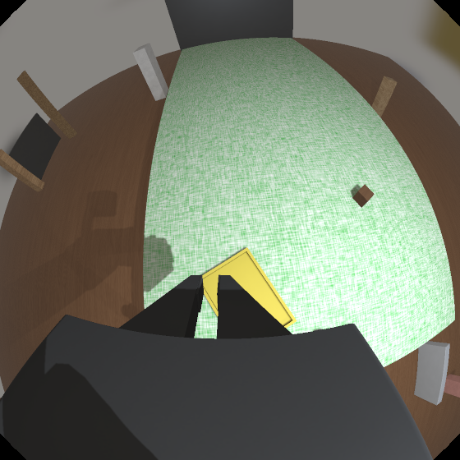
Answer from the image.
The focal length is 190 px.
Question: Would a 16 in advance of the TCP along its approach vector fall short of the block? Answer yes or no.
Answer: No

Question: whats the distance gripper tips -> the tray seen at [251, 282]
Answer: 10.1 in

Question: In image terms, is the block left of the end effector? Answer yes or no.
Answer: No

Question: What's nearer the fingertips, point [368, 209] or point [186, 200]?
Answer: Point [186, 200]

